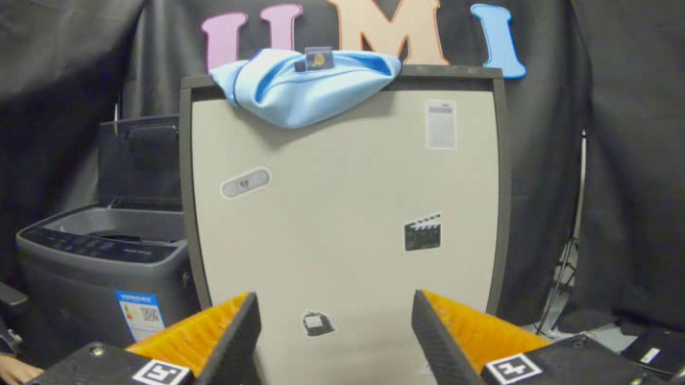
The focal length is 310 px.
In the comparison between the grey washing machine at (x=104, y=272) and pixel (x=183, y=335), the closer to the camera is pixel (x=183, y=335).
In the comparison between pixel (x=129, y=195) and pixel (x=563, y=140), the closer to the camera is pixel (x=129, y=195).
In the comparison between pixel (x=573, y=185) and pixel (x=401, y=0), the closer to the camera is pixel (x=401, y=0).
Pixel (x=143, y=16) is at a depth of 665 millimeters.
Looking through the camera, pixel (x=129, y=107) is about 718 millimeters away.
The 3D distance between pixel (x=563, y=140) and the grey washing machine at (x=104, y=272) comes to 1105 millimeters.
